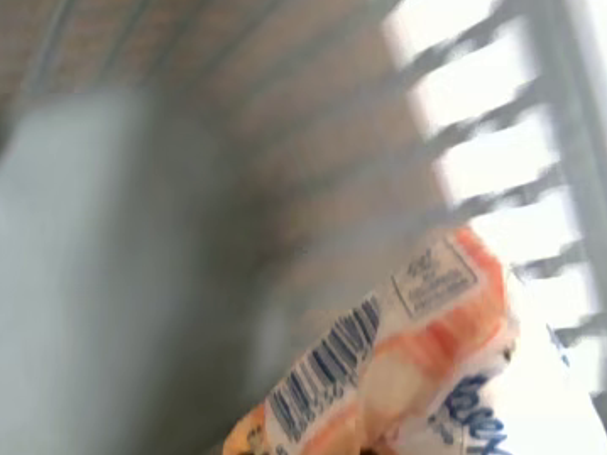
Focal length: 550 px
Looking at this picture, how long is the barcode?
A. 35 millimeters
B. 53 millimeters
C. 24 millimeters
C
